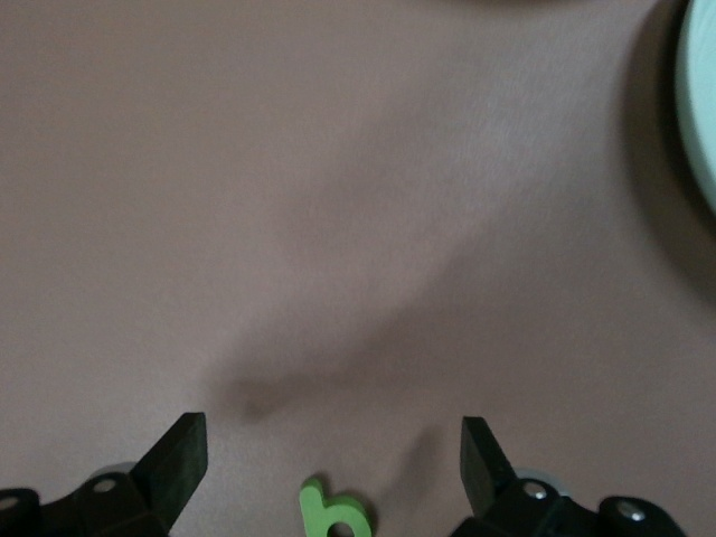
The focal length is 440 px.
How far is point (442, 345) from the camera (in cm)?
18.0
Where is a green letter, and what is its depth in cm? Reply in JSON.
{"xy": [321, 514], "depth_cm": 17.1}
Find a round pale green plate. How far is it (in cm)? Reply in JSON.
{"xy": [697, 45], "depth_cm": 16.5}
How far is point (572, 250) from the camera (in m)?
0.183
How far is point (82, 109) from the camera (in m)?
0.190
